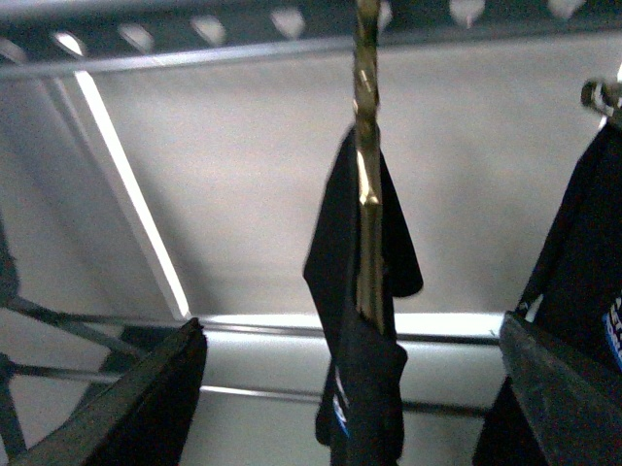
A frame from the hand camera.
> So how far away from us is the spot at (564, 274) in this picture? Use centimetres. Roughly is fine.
About 51 centimetres.
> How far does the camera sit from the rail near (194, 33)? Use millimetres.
Roughly 272 millimetres.
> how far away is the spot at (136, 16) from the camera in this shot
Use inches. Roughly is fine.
It's about 10 inches away.
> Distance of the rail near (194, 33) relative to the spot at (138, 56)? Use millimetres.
My estimate is 53 millimetres.
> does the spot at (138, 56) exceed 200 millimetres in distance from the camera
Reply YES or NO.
YES
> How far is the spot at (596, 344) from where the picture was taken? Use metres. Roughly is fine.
Approximately 0.48 metres.
